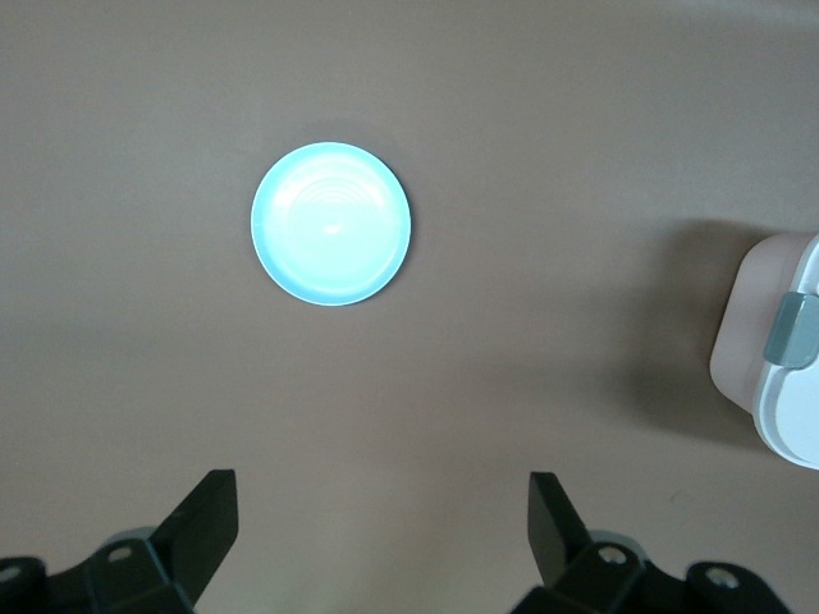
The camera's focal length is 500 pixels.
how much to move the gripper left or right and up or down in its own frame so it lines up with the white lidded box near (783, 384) Shift 33.4 cm to the right and 2.4 cm down.
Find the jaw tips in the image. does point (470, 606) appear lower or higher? In the image, point (470, 606) appears lower than the jaw tips.
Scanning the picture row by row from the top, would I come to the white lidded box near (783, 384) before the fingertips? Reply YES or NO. YES.
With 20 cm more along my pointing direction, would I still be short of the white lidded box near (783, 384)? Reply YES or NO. YES
